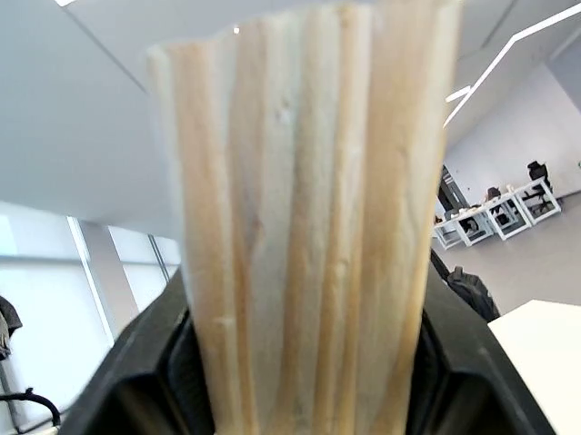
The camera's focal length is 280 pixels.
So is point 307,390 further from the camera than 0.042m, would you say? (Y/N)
Y.

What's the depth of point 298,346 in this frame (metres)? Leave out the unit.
0.059

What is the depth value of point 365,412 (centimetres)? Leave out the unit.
6.1

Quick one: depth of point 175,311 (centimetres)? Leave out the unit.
6.3

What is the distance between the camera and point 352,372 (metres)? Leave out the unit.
0.059

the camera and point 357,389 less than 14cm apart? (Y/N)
Y.

